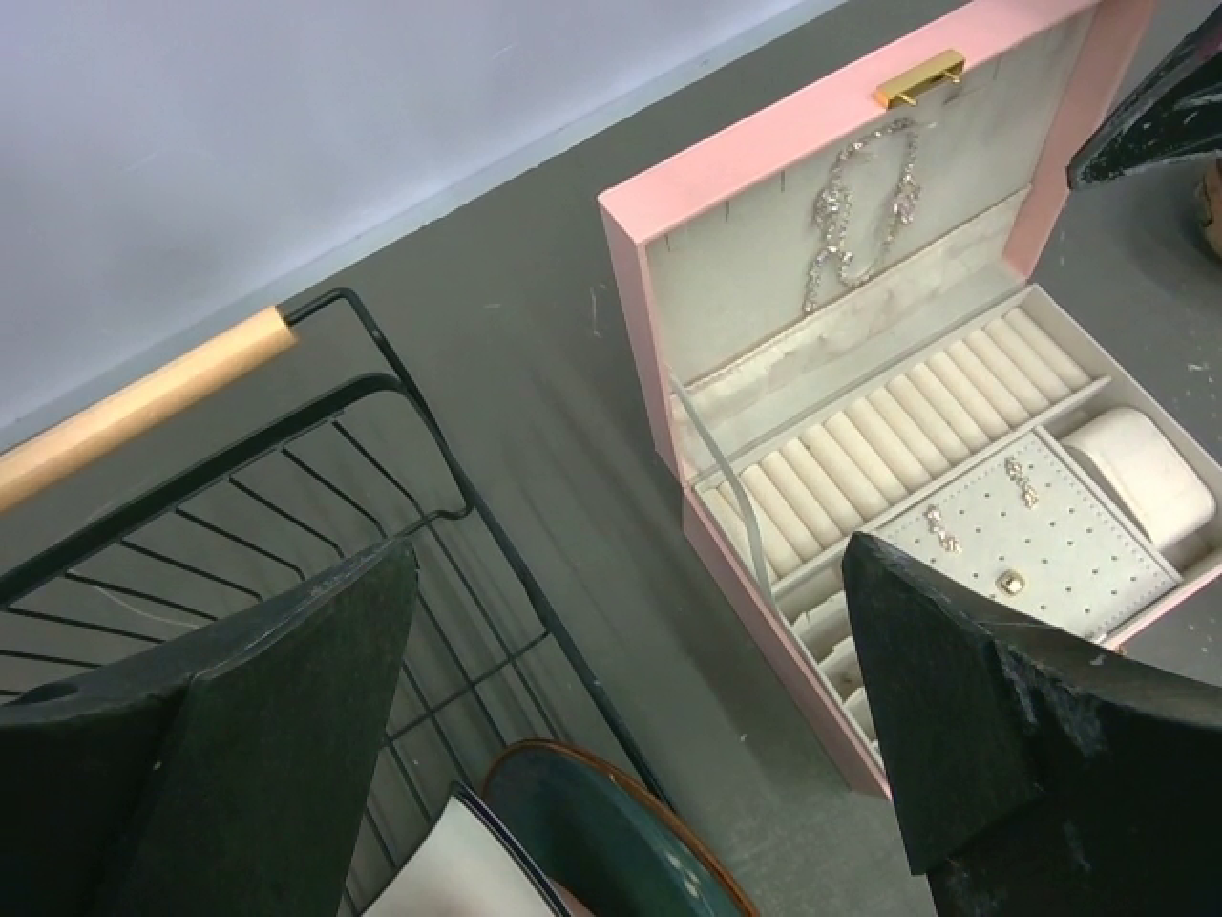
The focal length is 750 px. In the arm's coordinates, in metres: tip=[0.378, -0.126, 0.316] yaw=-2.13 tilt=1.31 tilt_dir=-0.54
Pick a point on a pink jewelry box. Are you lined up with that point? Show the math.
Pink jewelry box: pixel (715, 237)
Spot straight below the gripper: (674, 716)
Gap right in the image ≈ 0.027 m
Gap up in the image ≈ 0.155 m
Image right, in the arm's axes = (cos(yaw), sin(yaw)) = (cos(-2.13), sin(-2.13)) = (-0.531, -0.848)
Image up, in the arm's axes = (-sin(yaw), cos(yaw)) = (0.848, -0.531)
Move = gap right × image right + gap up × image up = 0.027 × (-0.531, -0.848) + 0.155 × (0.848, -0.531) = (0.117, -0.105) m
Goal = tip + move = (0.378, -0.126) + (0.117, -0.105) = (0.495, -0.231) m
Length of the move = √(0.117² + (-0.105)²) = 0.157 m
Lined up (within 0.02 m)? 0.157 ≥ 0.02, so no
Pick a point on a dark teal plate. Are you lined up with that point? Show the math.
Dark teal plate: pixel (587, 822)
Spot straight below the gripper: (674, 716)
Gap right in the image ≈ -0.027 m
Gap up in the image ≈ -0.051 m
Image right, in the arm's axes = (cos(yaw), sin(yaw)) = (cos(-2.13), sin(-2.13)) = (-0.531, -0.848)
Image up, in the arm's axes = (-sin(yaw), cos(yaw)) = (0.848, -0.531)
Move = gap right × image right + gap up × image up = -0.027 × (-0.531, -0.848) + (-0.051) × (0.848, -0.531) = (-0.029, 0.050) m
Goal = tip + move = (0.378, -0.126) + (-0.029, 0.050) = (0.349, -0.076) m
Length of the move = √((-0.029)² + 0.050²) = 0.058 m
Lined up (within 0.02 m)? 0.058 ≥ 0.02, so no
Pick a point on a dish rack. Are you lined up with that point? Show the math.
Dish rack: pixel (210, 572)
Spot straight below the gripper: (674, 716)
Gap right in the image ≈ -0.283 m
Gap up in the image ≈ 0.083 m
Image right, in the arm's axes = (cos(yaw), sin(yaw)) = (cos(-2.13), sin(-2.13)) = (-0.531, -0.848)
Image up, in the arm's axes = (-sin(yaw), cos(yaw)) = (0.848, -0.531)
Move = gap right × image right + gap up × image up = -0.283 × (-0.531, -0.848) + 0.083 × (0.848, -0.531) = (0.221, 0.196) m
Goal = tip + move = (0.378, -0.126) + (0.221, 0.196) = (0.599, 0.070) m
Length of the move = √(0.221² + 0.196²) = 0.295 m
Lined up (within 0.02 m)? 0.295 ≥ 0.02, so no
